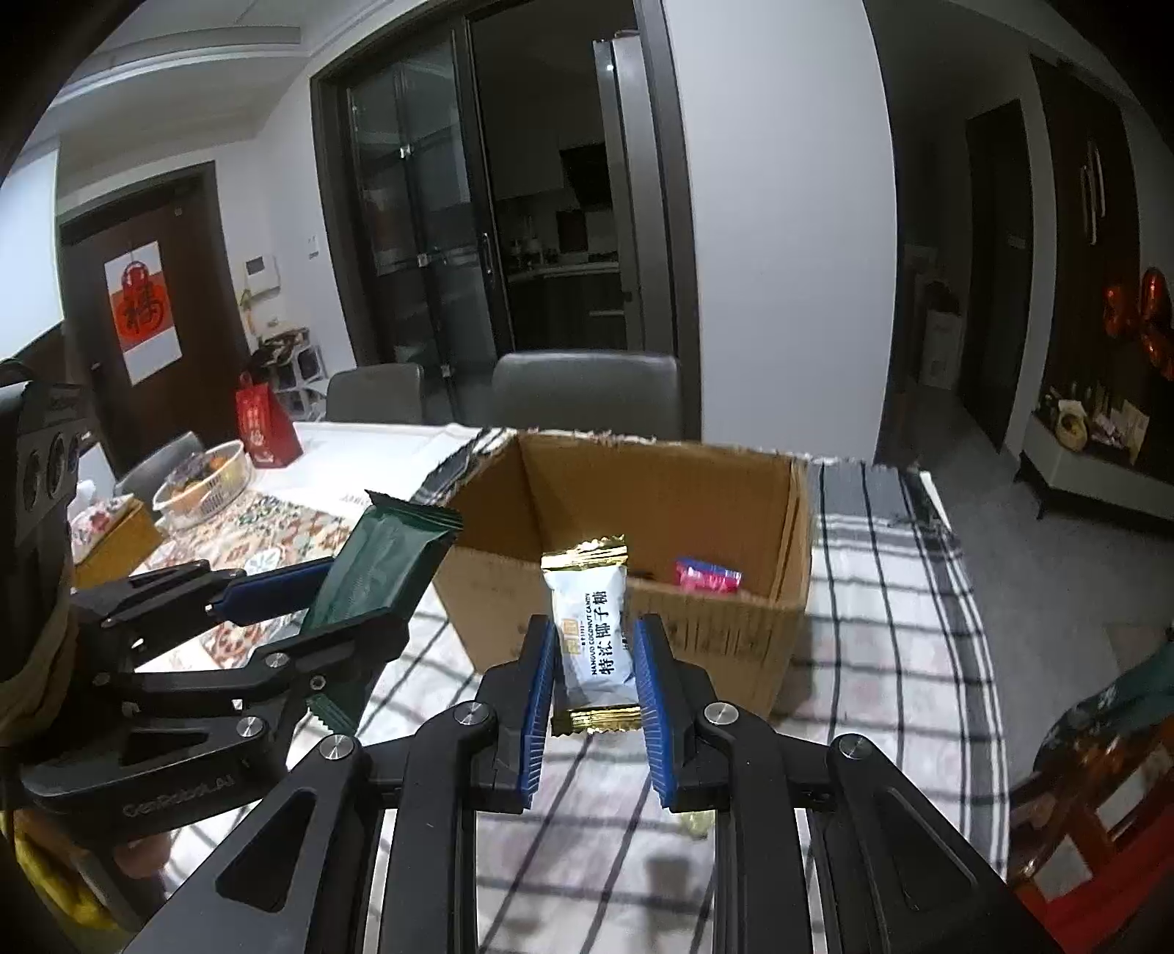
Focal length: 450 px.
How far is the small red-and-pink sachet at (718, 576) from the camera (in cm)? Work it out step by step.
Physical span ~ 5.6 cm
Opposite edges: (676, 573), (742, 578)
Span in pixels = sqrt((742 - 676)**2 + (578 - 573)**2) = 66 px
Depth = focal length * physical span / span in pixels = 450 * 5.6 / 66 = 38.2 cm
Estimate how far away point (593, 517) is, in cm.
39.4
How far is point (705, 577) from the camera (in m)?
0.366
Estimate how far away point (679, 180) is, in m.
1.012
